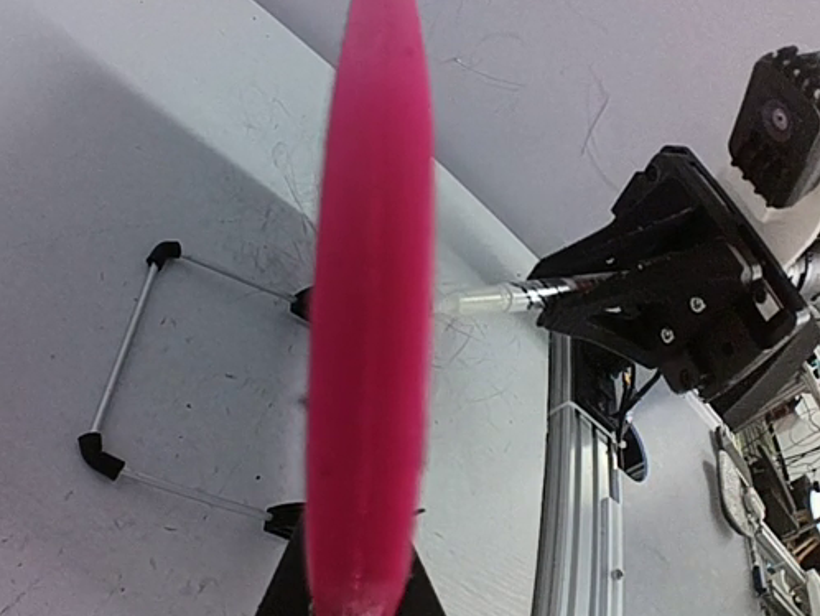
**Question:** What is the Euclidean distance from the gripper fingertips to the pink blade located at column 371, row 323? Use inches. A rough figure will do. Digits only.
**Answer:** 2

